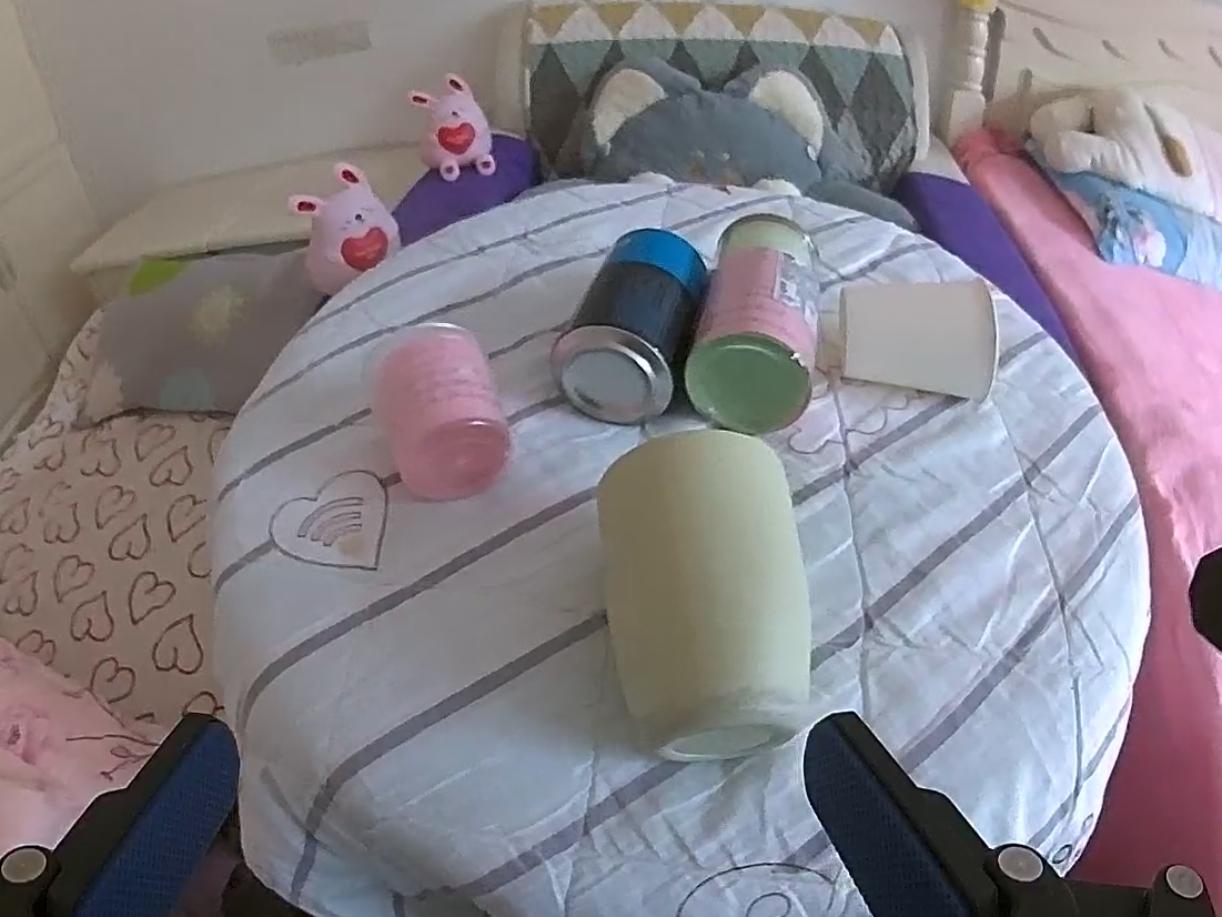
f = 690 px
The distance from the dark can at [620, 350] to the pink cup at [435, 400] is 92 mm.
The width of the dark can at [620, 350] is 58 mm.
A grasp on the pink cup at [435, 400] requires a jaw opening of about 56 mm.
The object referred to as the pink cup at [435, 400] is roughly 88 mm long.
